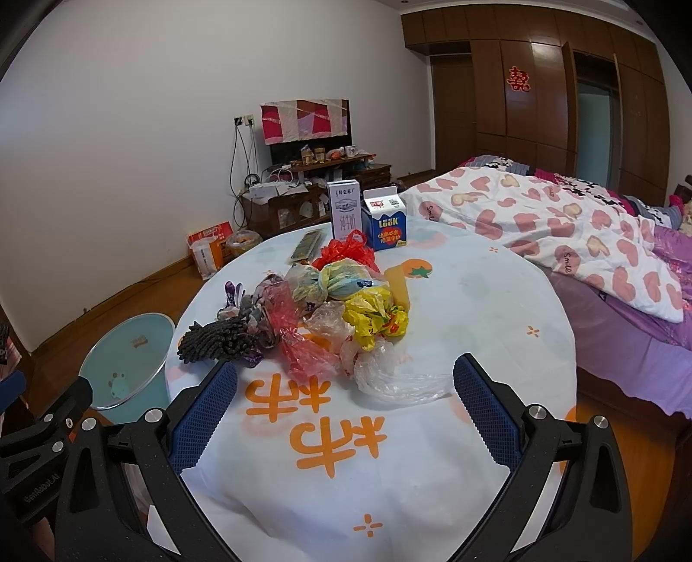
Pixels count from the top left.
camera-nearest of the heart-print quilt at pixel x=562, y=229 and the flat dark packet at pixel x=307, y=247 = flat dark packet
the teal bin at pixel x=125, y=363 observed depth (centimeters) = 38.2
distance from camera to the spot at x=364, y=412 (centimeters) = 22.1
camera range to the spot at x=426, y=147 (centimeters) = 371.8
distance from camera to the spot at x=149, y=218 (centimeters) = 158.5
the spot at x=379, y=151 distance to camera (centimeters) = 302.0
